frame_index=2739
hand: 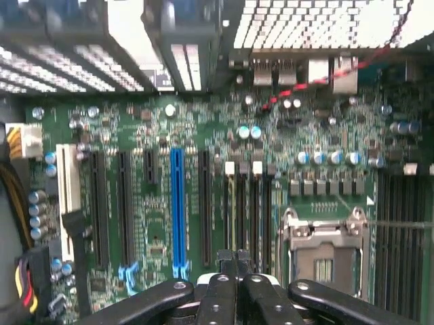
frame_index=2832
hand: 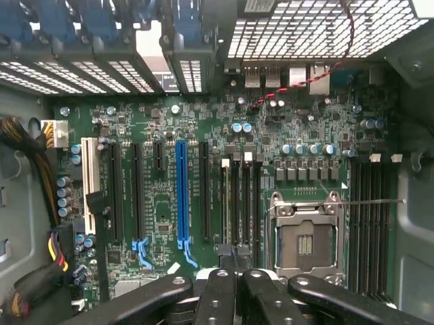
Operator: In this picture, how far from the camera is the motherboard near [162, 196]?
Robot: About 25.1 cm.
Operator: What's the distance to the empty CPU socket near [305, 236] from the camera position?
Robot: About 25.6 cm.
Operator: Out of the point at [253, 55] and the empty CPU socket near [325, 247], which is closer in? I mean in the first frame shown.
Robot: The point at [253, 55].
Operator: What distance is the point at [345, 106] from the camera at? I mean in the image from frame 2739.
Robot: About 20.9 cm.
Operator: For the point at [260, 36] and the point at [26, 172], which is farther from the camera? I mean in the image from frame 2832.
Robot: The point at [26, 172].
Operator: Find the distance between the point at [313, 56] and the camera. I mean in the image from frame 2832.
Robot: About 20.9 cm.
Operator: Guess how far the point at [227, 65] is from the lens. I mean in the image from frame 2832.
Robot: About 21.7 cm.
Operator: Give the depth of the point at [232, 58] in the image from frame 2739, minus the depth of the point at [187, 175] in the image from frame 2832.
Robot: -7.0 cm.
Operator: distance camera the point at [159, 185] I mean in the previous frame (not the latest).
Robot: About 21.0 cm.
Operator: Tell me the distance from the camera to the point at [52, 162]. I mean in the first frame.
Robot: About 19.7 cm.
